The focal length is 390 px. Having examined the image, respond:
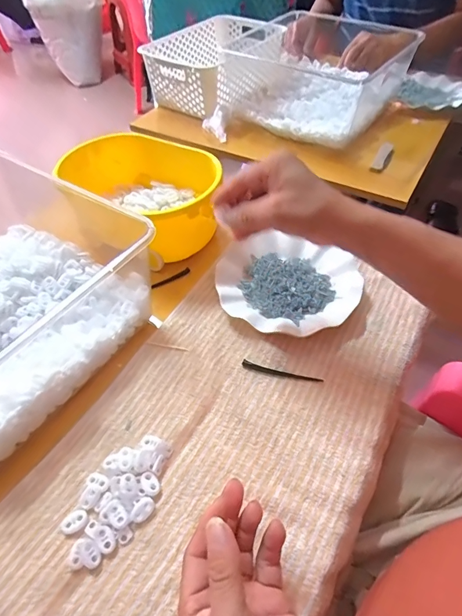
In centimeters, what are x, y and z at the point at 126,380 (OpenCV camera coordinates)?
(-11.9, 8.3, 44.3)

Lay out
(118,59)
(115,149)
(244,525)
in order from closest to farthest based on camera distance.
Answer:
(244,525)
(115,149)
(118,59)

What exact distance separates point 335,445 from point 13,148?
2.171 metres

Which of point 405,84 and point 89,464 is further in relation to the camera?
point 405,84

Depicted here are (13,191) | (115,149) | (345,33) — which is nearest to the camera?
(13,191)

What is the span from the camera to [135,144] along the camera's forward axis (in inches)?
23.66

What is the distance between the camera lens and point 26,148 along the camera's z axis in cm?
195.2

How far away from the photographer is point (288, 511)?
0.350m

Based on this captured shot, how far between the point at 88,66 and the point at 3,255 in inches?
93.02

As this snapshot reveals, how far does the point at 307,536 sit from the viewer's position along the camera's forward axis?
0.338 metres

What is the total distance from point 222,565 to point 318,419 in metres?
0.195

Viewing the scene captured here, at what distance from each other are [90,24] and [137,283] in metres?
2.542

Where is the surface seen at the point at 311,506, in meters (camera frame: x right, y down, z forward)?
(0.072, 0.179, 0.351)

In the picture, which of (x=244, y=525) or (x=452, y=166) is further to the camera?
(x=452, y=166)

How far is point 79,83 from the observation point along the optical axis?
2.352 meters

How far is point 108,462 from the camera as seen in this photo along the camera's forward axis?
377 mm

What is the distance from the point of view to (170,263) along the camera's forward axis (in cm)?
55.3

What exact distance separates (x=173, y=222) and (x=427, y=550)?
420 mm

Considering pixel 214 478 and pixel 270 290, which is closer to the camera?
pixel 214 478

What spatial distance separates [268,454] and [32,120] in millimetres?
2118

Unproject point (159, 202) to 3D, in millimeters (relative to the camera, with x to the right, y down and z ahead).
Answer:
(-108, -160, 594)

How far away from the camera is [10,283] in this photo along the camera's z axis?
460 millimetres

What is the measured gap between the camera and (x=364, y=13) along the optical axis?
3.497 feet
